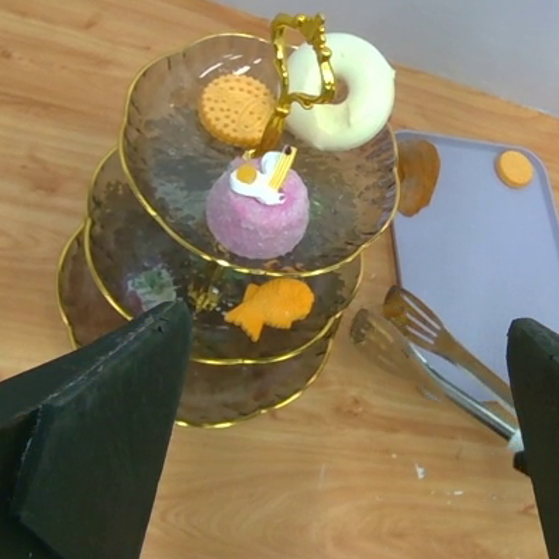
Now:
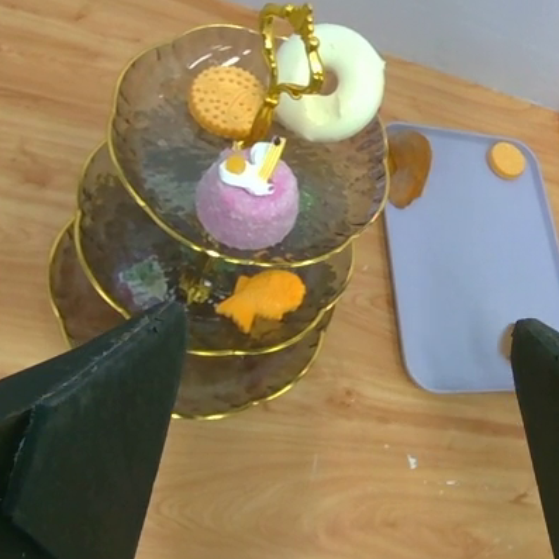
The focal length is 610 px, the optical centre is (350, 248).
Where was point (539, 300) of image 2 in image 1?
[547, 309]
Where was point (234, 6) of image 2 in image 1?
[243, 14]
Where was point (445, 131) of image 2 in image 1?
[453, 139]
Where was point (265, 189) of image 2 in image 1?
[276, 198]
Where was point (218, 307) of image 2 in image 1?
[227, 315]
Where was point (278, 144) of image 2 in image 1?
[289, 153]
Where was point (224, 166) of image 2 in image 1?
[235, 175]
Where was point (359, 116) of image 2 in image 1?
[369, 125]
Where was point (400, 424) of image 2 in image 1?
[407, 433]
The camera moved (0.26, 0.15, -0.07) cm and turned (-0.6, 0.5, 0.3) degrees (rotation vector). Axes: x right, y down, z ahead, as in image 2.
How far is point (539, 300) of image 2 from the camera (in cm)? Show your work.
Same point in image 1: (547, 309)
Lens distortion: small
With the camera's turn undone = (547, 309) rotated by (0.6, -0.5, -0.3) degrees = (541, 301)
Disparity in x = 541 − 539 = 2 px, too small to triangulate
Depth by eye ≈ 67.8 cm
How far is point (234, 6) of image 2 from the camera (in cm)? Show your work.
Same point in image 1: (243, 14)
Lens distortion: small
With the camera's turn undone = (243, 14) rotated by (0.6, -0.5, -0.3) degrees = (236, 7)
Disparity in x = 236 − 234 = 2 px, too small to triangulate
Depth by eye ≈ 69.2 cm
